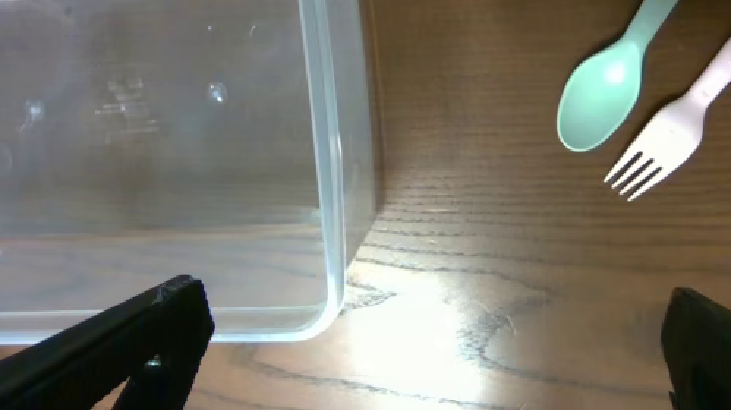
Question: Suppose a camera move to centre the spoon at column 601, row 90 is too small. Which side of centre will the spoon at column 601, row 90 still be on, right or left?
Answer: right

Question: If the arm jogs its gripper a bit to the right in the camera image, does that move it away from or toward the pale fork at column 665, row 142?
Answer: toward

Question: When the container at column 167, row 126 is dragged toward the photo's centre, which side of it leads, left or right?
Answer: right

